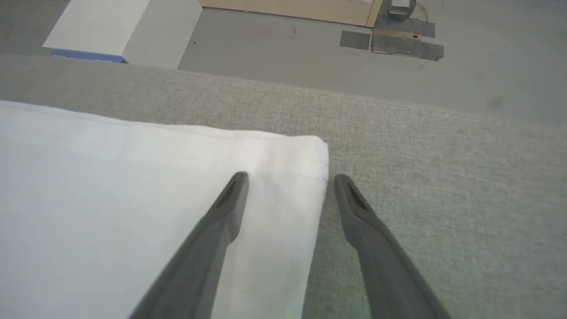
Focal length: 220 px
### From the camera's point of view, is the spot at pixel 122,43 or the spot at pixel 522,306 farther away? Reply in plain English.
The farther one is the spot at pixel 122,43.

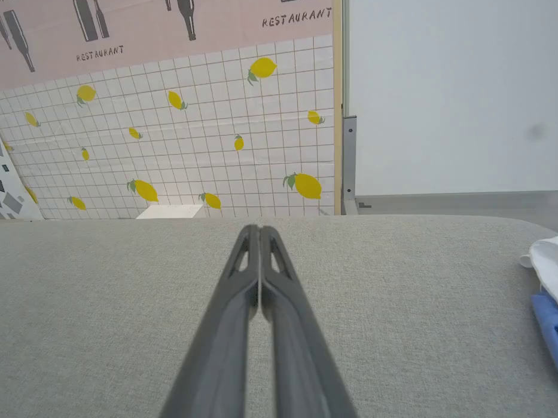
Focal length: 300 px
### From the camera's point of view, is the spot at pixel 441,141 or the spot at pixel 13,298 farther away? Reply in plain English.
The farther one is the spot at pixel 441,141.

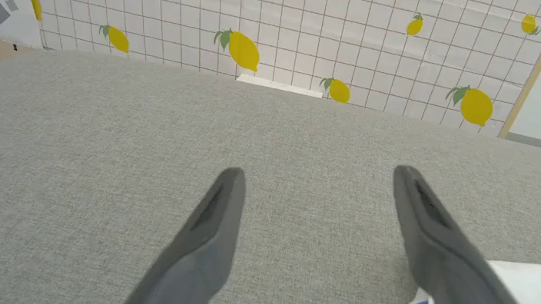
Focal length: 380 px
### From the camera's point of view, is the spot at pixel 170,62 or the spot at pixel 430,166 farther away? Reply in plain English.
The farther one is the spot at pixel 170,62.

